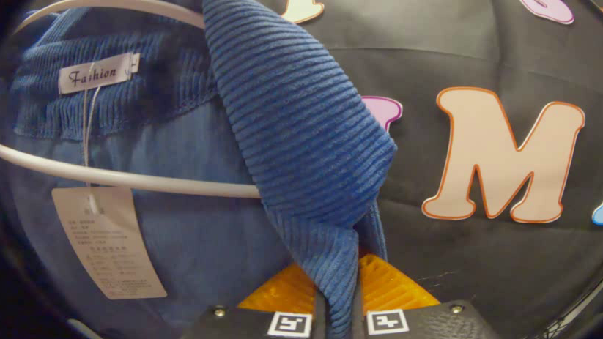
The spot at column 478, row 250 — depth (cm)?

Looks like 36.9 centimeters.

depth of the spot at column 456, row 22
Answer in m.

Approximately 0.332 meters.

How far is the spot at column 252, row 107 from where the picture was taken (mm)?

The camera is 79 millimeters from the spot at column 252, row 107.

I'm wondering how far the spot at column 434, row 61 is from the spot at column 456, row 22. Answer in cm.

They're about 14.4 centimeters apart.

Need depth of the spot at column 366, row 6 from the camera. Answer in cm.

Somewhere near 44.7 centimeters.

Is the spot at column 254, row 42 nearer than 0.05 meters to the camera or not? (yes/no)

no

